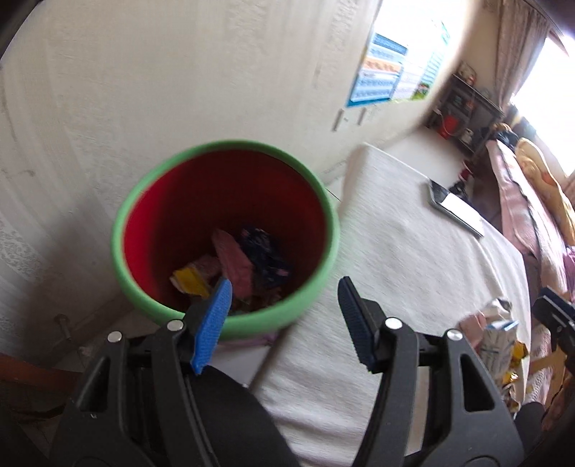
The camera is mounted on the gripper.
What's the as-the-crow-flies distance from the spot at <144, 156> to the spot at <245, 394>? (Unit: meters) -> 0.358m or so.
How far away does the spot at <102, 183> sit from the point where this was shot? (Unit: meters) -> I'd say 0.259m.
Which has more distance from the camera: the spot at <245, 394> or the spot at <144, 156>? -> The more distant is the spot at <144, 156>.
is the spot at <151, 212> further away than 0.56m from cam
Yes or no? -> No.
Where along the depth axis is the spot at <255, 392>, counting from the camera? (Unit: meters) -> It's roughly 0.148m from the lens.
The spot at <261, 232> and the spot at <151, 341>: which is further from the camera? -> The spot at <261, 232> is farther.
